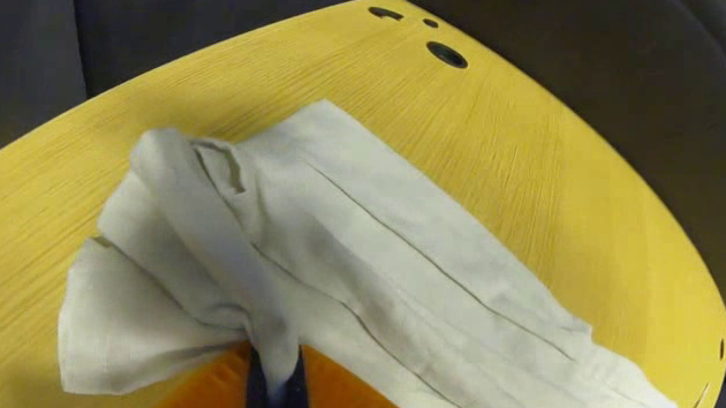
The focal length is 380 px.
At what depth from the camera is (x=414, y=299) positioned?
0.525 feet

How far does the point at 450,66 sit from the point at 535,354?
0.316m

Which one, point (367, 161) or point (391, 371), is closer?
point (391, 371)

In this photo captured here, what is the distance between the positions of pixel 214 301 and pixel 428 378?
95mm

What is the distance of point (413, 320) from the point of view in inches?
5.87

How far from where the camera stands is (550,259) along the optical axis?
239 mm

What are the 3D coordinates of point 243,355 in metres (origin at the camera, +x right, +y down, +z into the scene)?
(-0.038, 0.060, 0.111)

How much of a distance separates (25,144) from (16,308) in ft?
0.322

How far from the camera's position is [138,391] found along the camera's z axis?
9.3 cm

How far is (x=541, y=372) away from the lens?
16.5 cm

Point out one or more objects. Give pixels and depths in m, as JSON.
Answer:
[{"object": "white trousers", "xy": [347, 258], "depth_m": 0.155}]

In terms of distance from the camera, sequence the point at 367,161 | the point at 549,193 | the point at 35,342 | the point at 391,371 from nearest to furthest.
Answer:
1. the point at 35,342
2. the point at 391,371
3. the point at 367,161
4. the point at 549,193

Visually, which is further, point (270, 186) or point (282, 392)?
point (270, 186)

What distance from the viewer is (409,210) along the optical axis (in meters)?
0.193

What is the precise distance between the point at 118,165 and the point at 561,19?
50.4cm

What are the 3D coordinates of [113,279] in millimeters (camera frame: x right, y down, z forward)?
(-89, 33, 109)

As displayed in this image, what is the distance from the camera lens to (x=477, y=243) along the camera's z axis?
20.1 centimetres

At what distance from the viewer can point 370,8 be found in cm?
39.3
